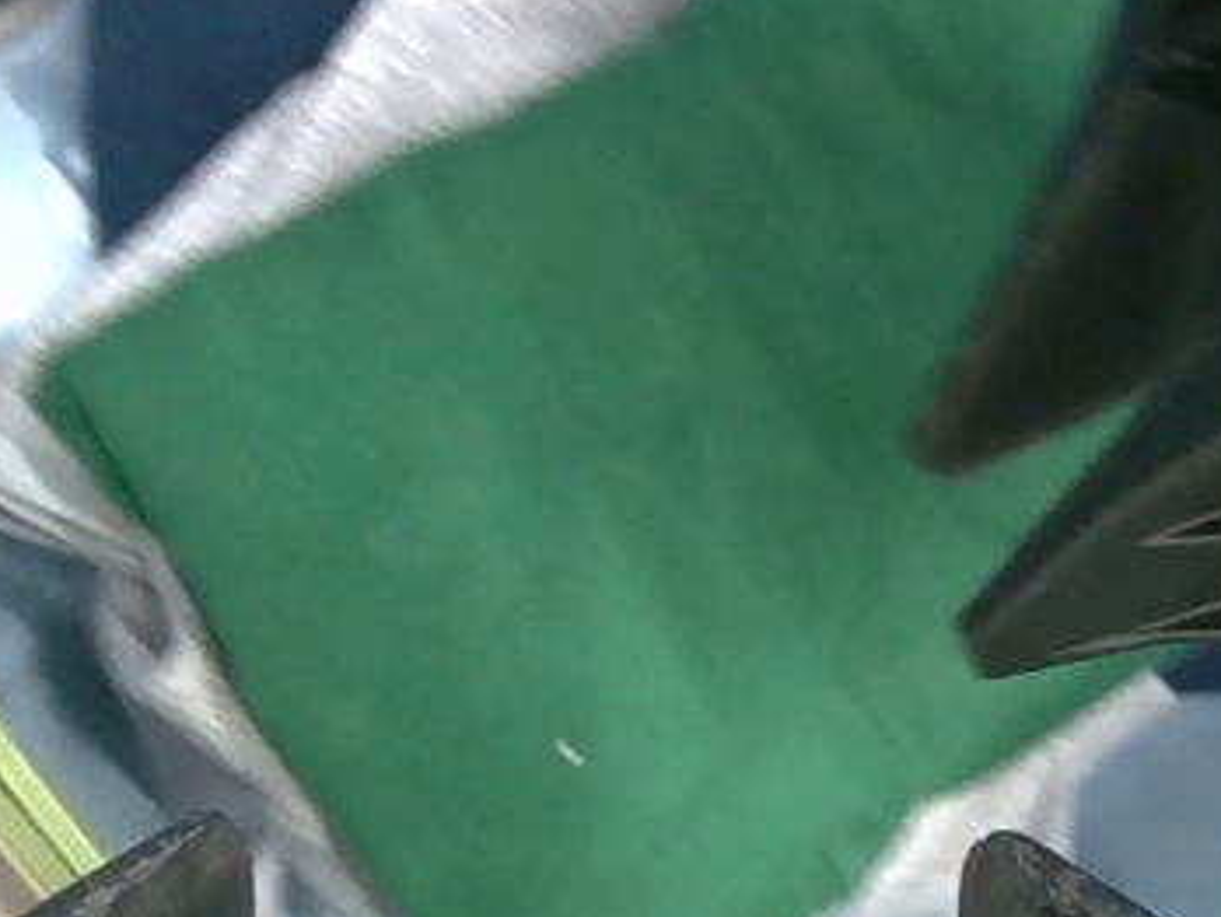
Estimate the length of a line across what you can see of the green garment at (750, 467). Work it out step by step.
Physical size ≈ 15.4 cm
Opposite edges: (550, 98), (929, 796)
Size in the image = sqrt((929 - 550)^2 + (796 - 98)^2) = 794 px
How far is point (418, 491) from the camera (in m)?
0.256
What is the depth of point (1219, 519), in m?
0.199
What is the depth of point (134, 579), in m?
0.261
